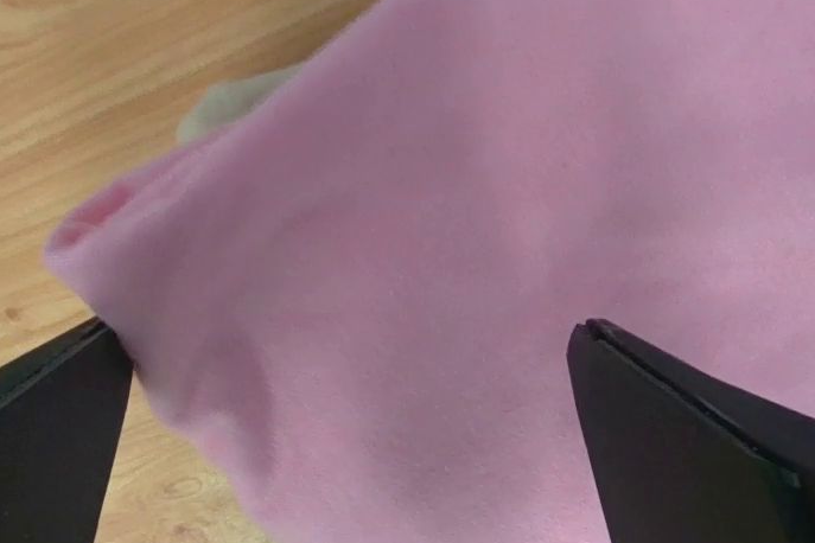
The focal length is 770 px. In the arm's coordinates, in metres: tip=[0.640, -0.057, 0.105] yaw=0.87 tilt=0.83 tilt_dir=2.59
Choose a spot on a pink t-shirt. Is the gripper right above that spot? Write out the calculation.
Pink t-shirt: at (598, 178)
Spot straight below the gripper: (394, 287)
Offset right in the image ≈ 0.052 m
Offset up in the image ≈ 0.031 m
Image right, in the arm's axes = (cos(yaw), sin(yaw)) = (cos(0.87), sin(0.87)) = (0.645, 0.764)
Image up, in the arm's axes = (-sin(yaw), cos(yaw)) = (-0.764, 0.645)
Move = offset right × image right + offset up × image up = 0.052 × (0.645, 0.764) + 0.031 × (-0.764, 0.645) = (0.010, 0.060) m
Target = tip + move = (0.640, -0.057) + (0.010, 0.060) = (0.650, 0.003) m
Distance to move = √(0.010² + 0.060²) = 0.061 m
Lined up (within 0.02 m)? 0.061 ≥ 0.02, so no
